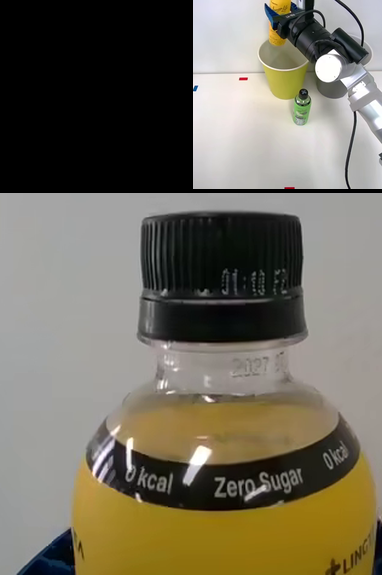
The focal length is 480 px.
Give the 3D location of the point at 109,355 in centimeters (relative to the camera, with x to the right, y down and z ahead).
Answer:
(-4.6, -1.6, 27.6)

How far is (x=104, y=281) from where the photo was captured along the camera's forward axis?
0.263 meters

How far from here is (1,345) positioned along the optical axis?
0.306 meters

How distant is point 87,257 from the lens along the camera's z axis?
0.863 ft

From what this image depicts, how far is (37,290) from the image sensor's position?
0.919ft

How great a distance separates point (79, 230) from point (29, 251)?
3.5 centimetres

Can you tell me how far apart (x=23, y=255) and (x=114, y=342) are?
0.073m

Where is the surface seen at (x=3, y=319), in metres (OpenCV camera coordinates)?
(-0.114, -0.040, 0.298)

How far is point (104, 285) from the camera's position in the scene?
264 millimetres

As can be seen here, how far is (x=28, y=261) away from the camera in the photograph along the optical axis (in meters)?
0.276

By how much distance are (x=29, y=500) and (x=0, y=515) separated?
0.141 ft

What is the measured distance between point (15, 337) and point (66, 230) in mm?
76

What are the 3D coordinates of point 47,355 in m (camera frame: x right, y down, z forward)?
(-0.086, -0.017, 0.292)

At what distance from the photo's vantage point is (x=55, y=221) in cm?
26.3

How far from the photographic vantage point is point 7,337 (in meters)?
0.301

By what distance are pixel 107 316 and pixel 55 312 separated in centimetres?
3.5

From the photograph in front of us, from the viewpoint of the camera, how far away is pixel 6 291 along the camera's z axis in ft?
0.950
